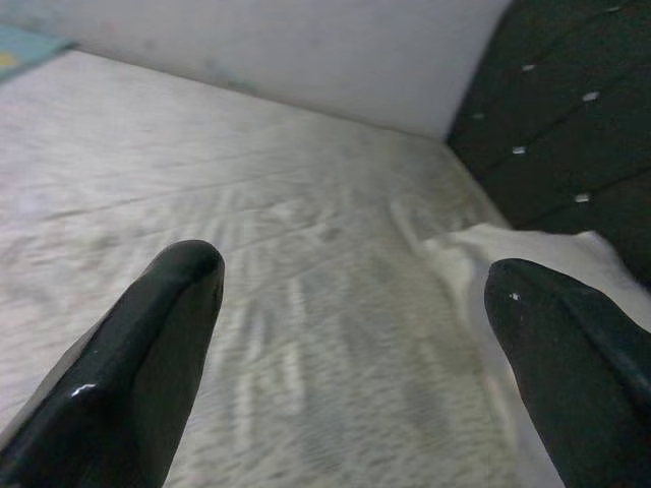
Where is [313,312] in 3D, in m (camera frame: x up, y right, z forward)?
(-0.102, -0.024, 0.628)

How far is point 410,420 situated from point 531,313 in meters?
0.491

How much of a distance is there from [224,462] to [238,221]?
43.3 cm

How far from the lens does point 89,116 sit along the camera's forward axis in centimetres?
92.1

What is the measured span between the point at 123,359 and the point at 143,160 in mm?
874

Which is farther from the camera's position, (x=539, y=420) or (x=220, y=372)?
(x=220, y=372)

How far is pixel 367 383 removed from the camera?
0.550 m

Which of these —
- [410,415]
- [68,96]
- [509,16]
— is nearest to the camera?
[410,415]

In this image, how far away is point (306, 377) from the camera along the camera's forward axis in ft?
1.739

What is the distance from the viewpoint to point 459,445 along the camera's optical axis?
51.9 centimetres

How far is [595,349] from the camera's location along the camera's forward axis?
6.6 centimetres

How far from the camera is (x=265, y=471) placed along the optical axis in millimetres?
426

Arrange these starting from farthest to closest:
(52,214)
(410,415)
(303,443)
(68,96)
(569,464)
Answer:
(68,96)
(52,214)
(410,415)
(303,443)
(569,464)

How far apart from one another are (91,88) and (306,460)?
1.035m

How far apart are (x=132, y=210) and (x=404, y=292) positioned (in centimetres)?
48.6

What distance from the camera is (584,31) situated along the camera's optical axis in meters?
0.934

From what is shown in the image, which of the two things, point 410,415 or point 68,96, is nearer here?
point 410,415

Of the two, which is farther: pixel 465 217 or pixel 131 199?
pixel 465 217

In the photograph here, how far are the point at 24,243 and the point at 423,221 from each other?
0.753m

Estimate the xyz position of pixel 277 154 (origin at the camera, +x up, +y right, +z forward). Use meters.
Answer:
(0.227, -0.131, 1.032)

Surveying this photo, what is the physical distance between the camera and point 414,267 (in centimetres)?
80.2

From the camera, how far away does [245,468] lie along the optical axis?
0.423m

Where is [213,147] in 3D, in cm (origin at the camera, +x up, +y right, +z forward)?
(22.6, -27.1, 96.3)
